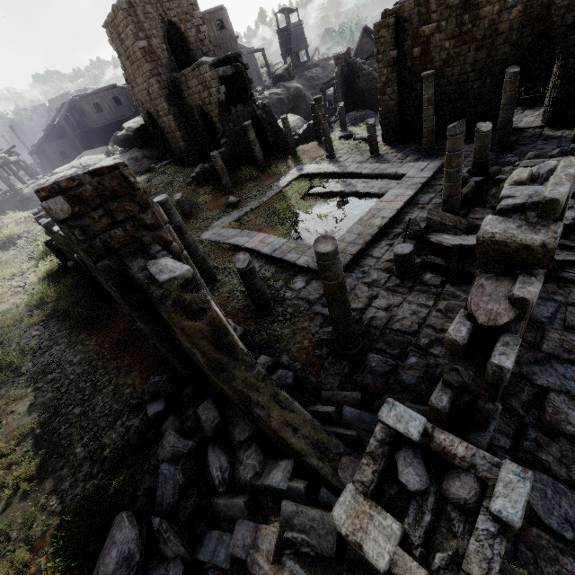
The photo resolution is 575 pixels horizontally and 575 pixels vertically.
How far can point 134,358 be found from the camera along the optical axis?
30.9ft

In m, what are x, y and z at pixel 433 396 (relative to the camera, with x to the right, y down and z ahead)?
(1.94, 1.45, 3.83)

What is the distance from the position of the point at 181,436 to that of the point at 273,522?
2.39 m

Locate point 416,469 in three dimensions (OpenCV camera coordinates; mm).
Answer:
(1375, 1940, 3066)

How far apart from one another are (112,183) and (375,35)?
19381 mm

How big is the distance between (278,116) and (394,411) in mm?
36598

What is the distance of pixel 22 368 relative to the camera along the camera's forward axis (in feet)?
33.1

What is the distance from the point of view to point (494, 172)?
11398 millimetres

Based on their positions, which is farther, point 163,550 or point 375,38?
point 375,38

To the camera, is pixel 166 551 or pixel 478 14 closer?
pixel 166 551

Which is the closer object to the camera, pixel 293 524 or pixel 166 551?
pixel 293 524

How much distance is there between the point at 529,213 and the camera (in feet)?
11.5

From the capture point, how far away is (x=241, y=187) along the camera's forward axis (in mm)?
19766

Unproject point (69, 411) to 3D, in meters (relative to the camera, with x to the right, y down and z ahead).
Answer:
(-6.20, 3.54, 8.19)

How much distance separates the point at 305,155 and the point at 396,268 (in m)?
16.7

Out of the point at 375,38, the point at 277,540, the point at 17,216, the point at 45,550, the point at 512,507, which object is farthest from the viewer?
the point at 17,216

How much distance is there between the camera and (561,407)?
5.32 meters

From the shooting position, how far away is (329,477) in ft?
15.1

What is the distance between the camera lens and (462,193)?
11.5 meters

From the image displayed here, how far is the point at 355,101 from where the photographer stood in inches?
1161

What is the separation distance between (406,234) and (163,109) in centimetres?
2275

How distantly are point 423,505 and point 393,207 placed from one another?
1120 cm

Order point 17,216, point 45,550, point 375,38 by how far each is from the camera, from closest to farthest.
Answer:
1. point 45,550
2. point 375,38
3. point 17,216
